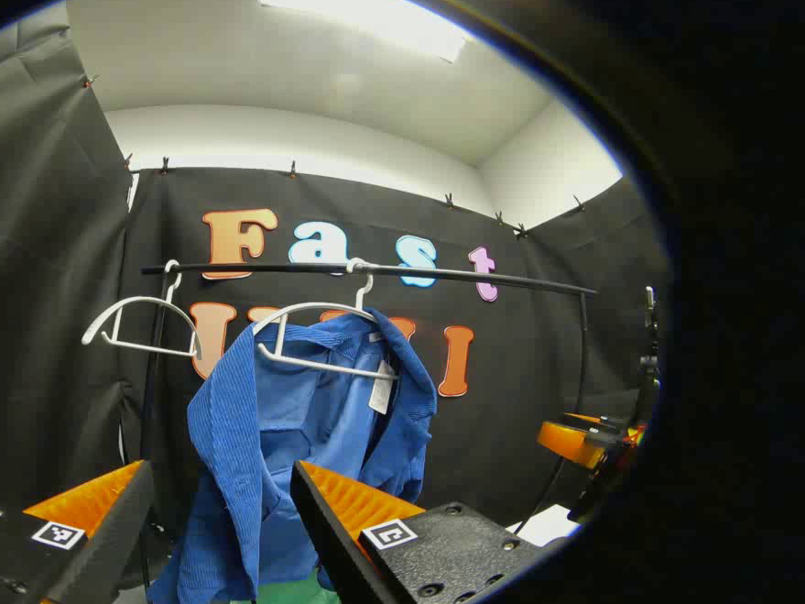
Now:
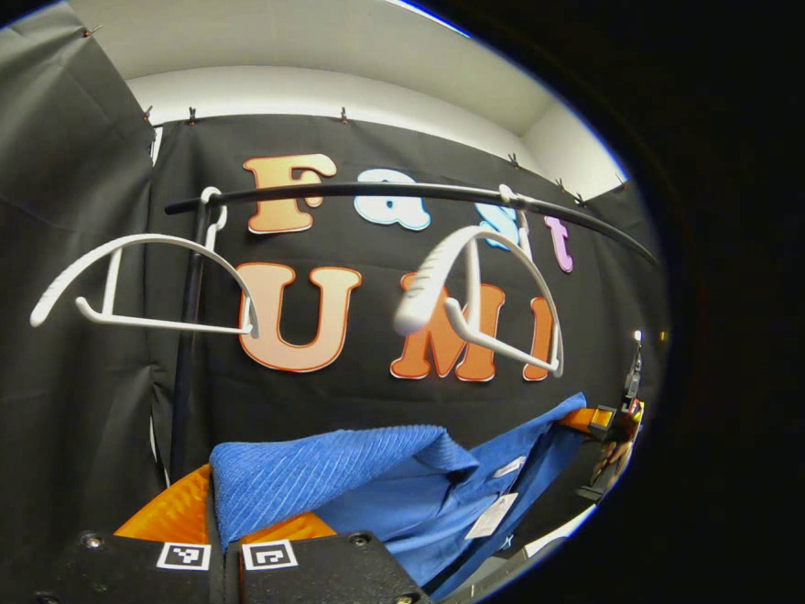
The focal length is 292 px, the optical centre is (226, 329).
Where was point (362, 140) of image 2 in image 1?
[304, 194]
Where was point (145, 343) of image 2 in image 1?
[116, 361]
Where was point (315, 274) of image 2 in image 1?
[252, 312]
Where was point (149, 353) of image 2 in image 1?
[120, 369]
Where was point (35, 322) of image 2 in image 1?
[84, 343]
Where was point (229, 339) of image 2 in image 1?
[183, 360]
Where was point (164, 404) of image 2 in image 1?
[131, 414]
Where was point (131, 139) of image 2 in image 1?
[113, 188]
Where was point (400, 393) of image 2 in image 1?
hidden
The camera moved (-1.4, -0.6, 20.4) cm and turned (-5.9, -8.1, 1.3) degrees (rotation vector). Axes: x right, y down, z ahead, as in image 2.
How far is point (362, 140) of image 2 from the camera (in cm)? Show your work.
In image 1: (304, 194)
Lens distortion: too large to triangulate
Depth by eye ≈ 69.2 cm
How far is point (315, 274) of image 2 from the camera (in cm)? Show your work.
In image 1: (252, 312)
Lens distortion: too large to triangulate
Depth by eye ≈ 69.1 cm
